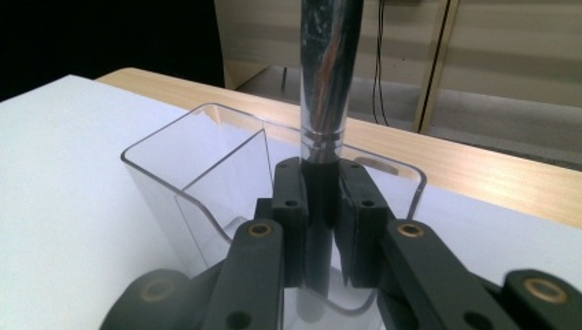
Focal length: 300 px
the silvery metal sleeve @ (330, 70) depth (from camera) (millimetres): 68
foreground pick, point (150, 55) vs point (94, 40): point (94, 40)
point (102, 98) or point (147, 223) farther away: point (102, 98)
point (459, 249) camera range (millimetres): 199
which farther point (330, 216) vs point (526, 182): point (526, 182)
